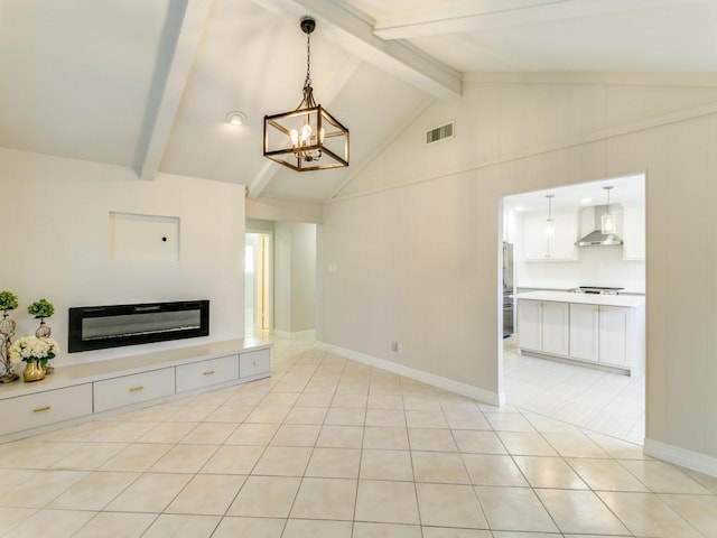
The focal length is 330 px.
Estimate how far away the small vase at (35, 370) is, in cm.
298.0
